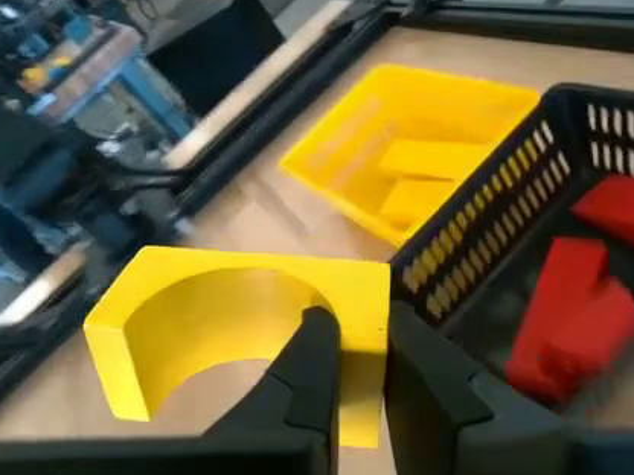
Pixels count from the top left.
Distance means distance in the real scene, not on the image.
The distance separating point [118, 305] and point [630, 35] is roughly 352 mm.
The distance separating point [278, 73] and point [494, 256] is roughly 425 mm.
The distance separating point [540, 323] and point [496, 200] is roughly 71 mm.
